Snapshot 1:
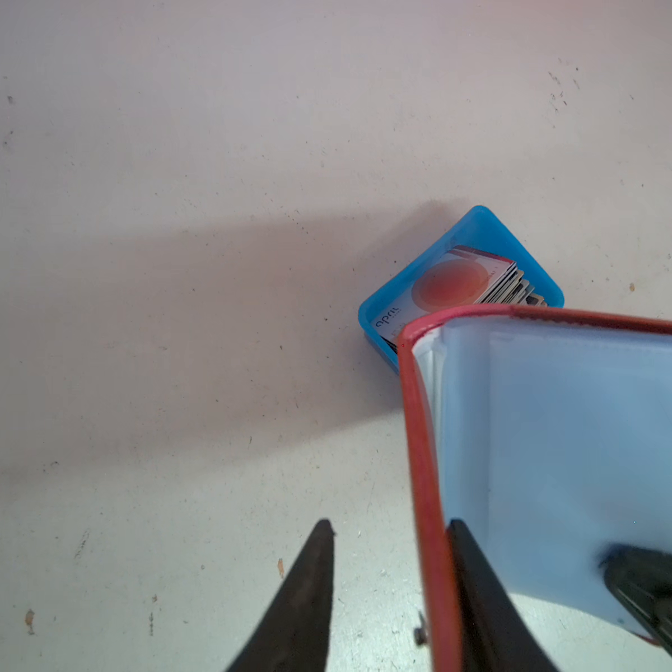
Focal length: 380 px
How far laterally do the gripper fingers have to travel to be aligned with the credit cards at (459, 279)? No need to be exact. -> 0.05 m right
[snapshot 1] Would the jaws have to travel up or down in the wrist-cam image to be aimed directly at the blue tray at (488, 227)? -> up
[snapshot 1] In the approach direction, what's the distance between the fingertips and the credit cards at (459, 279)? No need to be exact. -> 0.19 m
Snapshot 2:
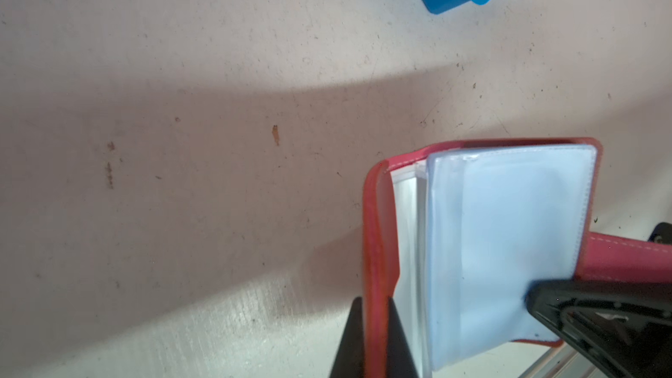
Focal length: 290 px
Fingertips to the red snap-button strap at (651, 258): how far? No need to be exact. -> 0.13 m
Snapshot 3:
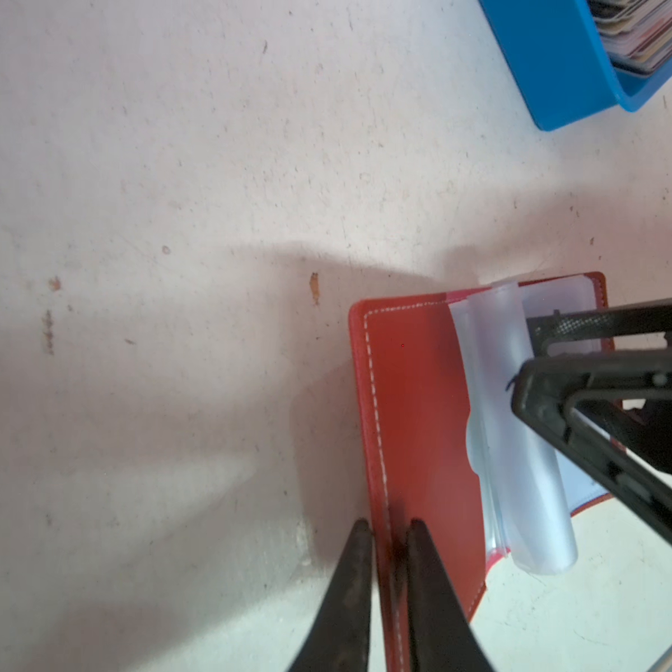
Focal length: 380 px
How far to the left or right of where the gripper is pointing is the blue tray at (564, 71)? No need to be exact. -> 0.07 m right
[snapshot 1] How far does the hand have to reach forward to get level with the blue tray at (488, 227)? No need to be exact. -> 0.22 m
